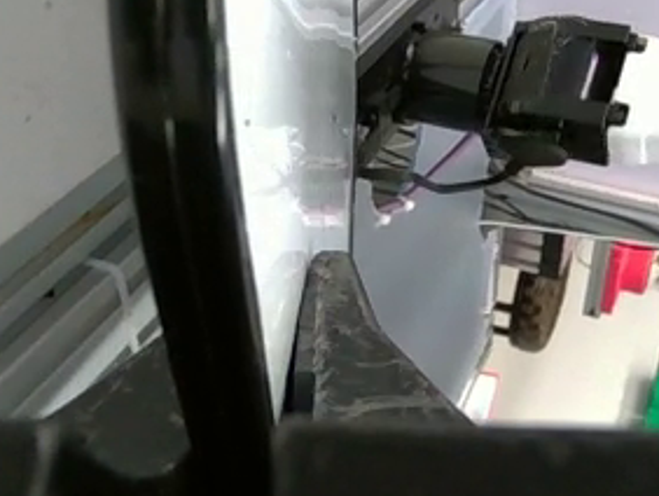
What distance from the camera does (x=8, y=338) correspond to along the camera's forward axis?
326 millimetres

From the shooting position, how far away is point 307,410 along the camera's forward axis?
86mm

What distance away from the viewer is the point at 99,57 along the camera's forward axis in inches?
12.80

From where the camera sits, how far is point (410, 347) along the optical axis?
819 millimetres

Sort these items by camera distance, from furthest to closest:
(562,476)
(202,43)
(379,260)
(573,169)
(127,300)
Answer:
(573,169) → (379,260) → (127,300) → (202,43) → (562,476)

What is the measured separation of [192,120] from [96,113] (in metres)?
0.29

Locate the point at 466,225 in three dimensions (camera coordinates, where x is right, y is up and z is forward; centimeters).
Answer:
(13.2, 2.2, 89.0)

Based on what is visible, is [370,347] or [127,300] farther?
[127,300]

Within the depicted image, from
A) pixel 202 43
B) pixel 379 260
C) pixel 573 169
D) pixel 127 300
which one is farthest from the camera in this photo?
pixel 573 169

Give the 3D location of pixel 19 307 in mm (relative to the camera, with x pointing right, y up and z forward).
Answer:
(-110, -21, 328)

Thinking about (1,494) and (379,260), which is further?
(379,260)

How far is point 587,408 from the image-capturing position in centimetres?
298.1

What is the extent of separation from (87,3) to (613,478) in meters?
0.31

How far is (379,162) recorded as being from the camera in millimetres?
598

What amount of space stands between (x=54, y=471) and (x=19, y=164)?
280 mm

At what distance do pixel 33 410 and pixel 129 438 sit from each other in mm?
286

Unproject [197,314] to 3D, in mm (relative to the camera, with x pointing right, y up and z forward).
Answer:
(-9, -4, 64)

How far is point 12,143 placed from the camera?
298 mm

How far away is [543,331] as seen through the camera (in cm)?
215.1

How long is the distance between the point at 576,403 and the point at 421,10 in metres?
2.58

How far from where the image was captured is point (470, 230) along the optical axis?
0.92m

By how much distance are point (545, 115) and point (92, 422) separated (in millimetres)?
476

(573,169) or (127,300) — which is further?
(573,169)
